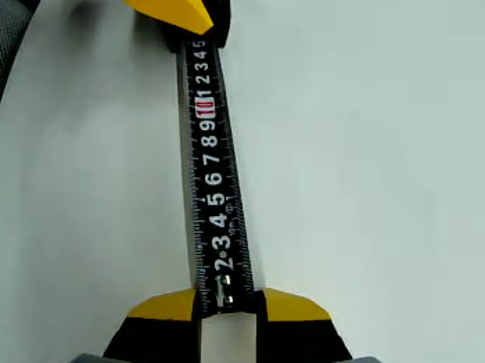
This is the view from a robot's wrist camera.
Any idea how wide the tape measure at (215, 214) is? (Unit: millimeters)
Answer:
23
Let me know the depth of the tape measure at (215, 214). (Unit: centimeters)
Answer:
12.3
